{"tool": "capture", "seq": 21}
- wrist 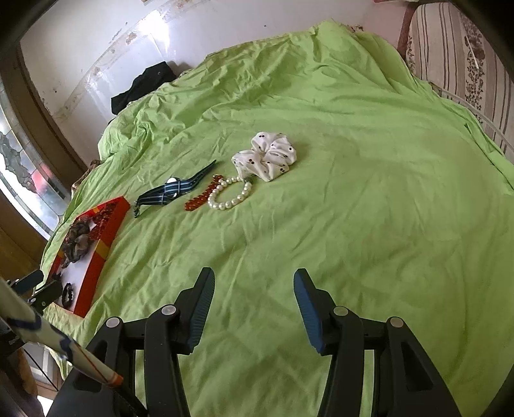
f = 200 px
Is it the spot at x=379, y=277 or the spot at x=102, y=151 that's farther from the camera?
the spot at x=102, y=151
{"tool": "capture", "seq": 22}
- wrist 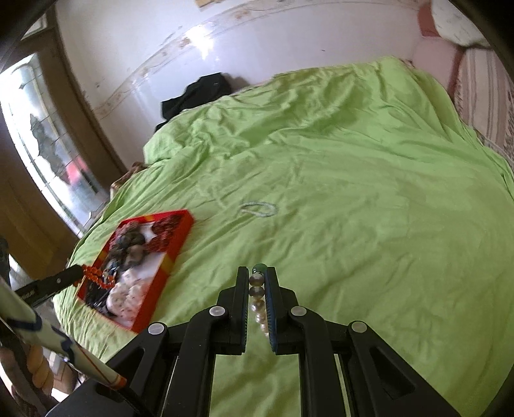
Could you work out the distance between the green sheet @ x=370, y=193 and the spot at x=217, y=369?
13.1 inches
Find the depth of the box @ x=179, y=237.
13.9 inches
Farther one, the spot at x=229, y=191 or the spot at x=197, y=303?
the spot at x=229, y=191
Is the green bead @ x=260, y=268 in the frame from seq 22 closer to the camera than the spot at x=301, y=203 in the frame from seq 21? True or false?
true
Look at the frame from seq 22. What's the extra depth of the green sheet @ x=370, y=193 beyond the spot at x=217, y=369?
4.6 inches
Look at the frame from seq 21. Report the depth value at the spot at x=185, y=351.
2.5 inches
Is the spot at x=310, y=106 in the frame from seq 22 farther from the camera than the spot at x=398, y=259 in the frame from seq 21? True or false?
true
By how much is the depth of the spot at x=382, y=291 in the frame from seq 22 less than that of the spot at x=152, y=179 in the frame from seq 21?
8.6 inches
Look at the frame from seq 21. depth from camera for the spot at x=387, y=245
5.7 inches
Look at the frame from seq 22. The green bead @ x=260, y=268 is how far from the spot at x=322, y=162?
13.7 inches
